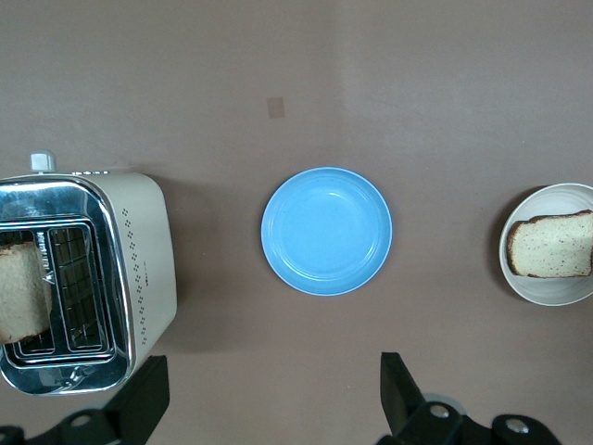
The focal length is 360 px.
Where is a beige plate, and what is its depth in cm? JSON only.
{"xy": [547, 292], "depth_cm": 57.9}
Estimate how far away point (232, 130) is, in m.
0.533
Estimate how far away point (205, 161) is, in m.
0.539
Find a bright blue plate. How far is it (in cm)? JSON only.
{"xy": [326, 233], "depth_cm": 55.7}
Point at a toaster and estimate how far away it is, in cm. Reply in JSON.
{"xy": [131, 269], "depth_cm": 40.3}
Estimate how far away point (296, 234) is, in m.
0.555
